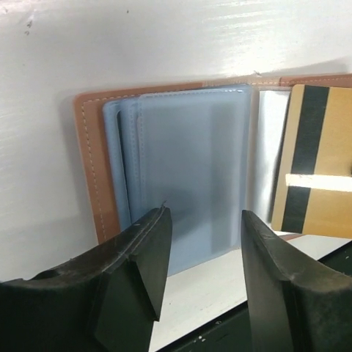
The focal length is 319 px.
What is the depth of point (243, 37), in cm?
15.2
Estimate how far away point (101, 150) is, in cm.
13.9
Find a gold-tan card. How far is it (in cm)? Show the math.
Pixel: (334, 157)
Opposite edges: (320, 234), (346, 88)
Size in the image = sqrt((346 - 320)^2 + (234 - 88)^2) = 148 px
Physical size: about 8.4 cm
Depth = focal length * physical size / size in the image = 319 * 8.4 / 148 = 18.1 cm
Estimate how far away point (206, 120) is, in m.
0.151
